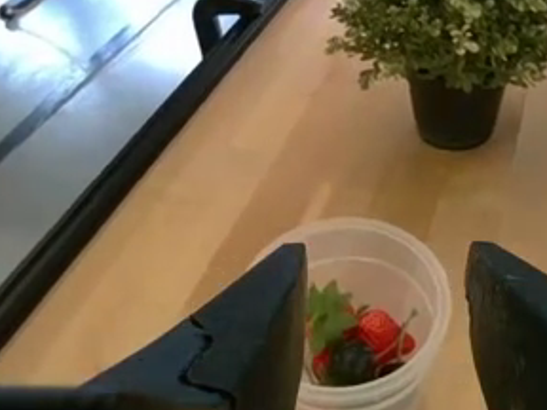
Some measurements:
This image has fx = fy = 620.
whats closer to the camera pixel column 487, row 63 or pixel column 111, row 240
Answer in a sentence.
Between pixel column 111, row 240 and pixel column 487, row 63, the nearer to the camera turns out to be pixel column 487, row 63.
What's the z-distance of pixel column 498, row 354 from the camera? Answer in a sentence.
In this image, the depth of pixel column 498, row 354 is roughly 9 centimetres.
Depth to pixel column 249, row 133, please. Answer in a sentence.
The z-distance from the camera to pixel column 249, row 133 is 54 centimetres.
Which sits closer to the camera, pixel column 65, row 80 or pixel column 65, row 169, in this frame? Answer in a sentence.
Comparing pixel column 65, row 80 with pixel column 65, row 169, the nearer to the camera is pixel column 65, row 169.
